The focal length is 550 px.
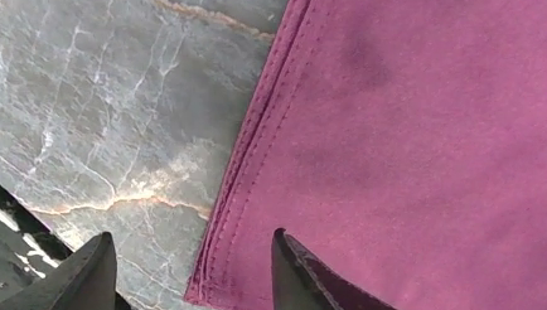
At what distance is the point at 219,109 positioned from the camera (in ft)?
0.528

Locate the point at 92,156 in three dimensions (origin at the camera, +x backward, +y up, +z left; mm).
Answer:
(-166, -1, 57)

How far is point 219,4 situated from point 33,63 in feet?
0.188

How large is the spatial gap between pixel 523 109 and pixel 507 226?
3.8cm

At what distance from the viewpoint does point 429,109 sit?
16.2cm

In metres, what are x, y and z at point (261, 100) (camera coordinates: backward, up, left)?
(-0.160, 0.016, 0.004)

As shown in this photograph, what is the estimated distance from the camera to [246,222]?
6.97 inches

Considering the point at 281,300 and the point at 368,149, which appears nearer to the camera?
the point at 281,300

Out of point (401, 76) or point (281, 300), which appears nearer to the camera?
point (281, 300)

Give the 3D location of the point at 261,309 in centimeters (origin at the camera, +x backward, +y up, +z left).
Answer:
(-19.2, -5.5, 0.5)

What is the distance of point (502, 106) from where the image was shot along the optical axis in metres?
0.162

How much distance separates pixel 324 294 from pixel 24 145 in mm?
112

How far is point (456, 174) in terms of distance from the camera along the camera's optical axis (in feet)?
0.561

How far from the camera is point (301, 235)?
0.180 meters

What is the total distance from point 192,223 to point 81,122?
0.048 metres

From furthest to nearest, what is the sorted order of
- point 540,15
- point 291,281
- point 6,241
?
point 6,241
point 540,15
point 291,281

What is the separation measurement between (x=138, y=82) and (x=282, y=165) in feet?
0.165

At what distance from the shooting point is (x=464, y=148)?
16.7 cm

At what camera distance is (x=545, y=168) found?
0.169 meters

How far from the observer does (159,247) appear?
18.2 centimetres

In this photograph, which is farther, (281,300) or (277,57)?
(277,57)

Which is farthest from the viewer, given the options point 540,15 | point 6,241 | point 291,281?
point 6,241
